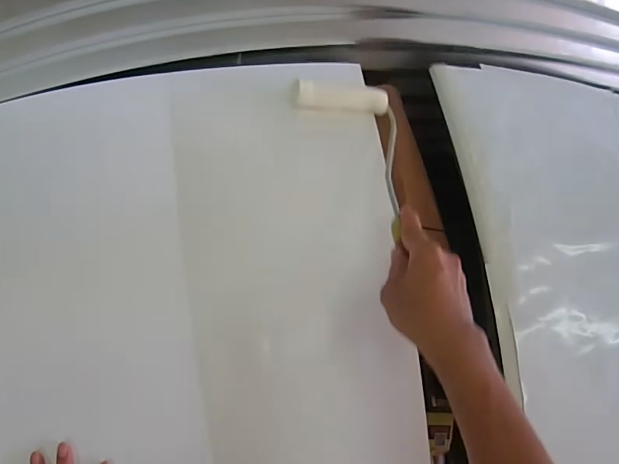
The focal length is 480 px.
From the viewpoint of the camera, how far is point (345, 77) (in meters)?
0.565

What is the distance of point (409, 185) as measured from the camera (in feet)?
1.933

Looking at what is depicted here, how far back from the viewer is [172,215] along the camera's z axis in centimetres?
49.7

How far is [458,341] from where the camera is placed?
1.229 feet

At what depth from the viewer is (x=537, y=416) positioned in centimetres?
48.6

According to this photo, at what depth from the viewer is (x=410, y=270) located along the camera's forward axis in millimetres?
417

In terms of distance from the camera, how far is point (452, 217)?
691 millimetres

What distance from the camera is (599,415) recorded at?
1.677ft

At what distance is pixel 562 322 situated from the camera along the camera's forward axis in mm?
528
